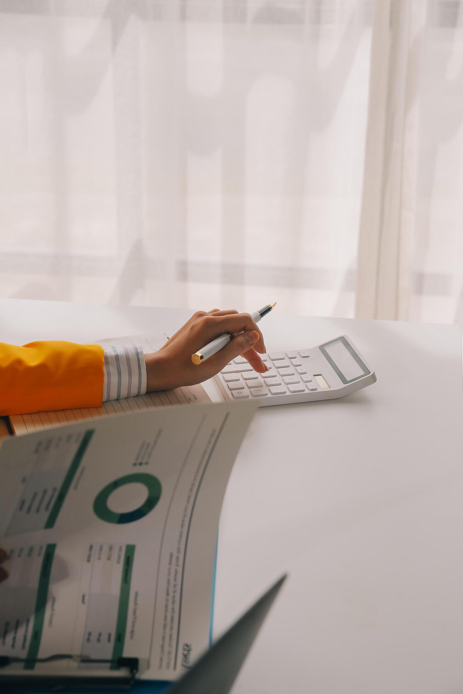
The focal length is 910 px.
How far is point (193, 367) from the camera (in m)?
0.977
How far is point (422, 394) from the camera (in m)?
1.007
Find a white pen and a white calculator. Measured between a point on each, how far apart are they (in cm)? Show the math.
White pen: at (225, 338), depth ≈ 98.3 cm
White calculator: at (298, 374), depth ≈ 102.1 cm
Gap in the image plane ≈ 9.1 cm
Depth gap = 102.1 − 98.3 = 3.8 cm
Total distance = √(gap in the image plane² + depth gap²) = √(9.1² + 3.8²) = 9.9 cm
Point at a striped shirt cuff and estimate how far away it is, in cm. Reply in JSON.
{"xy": [123, 372], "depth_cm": 95.7}
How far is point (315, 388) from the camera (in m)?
0.996
